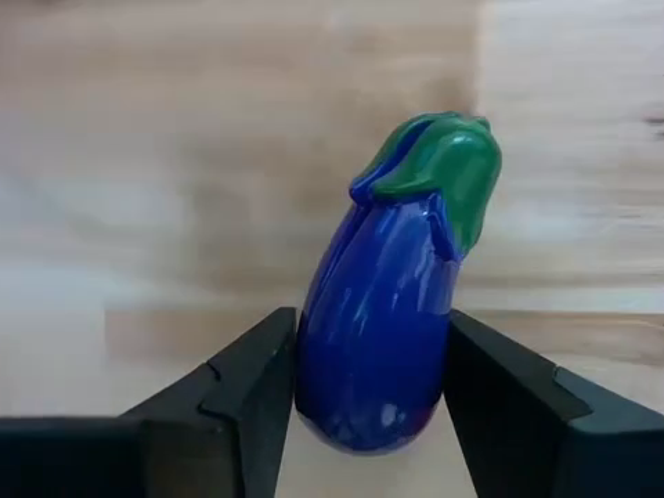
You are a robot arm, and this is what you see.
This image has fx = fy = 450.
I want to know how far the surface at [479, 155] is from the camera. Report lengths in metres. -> about 0.081 m
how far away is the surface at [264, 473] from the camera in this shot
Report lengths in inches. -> about 2.9 in
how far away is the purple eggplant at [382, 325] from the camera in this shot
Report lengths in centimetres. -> about 8.4 cm
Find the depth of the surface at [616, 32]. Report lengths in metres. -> about 0.112 m
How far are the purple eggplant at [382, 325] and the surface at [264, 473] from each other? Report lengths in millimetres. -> about 32 mm
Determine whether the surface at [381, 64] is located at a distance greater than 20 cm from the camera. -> no
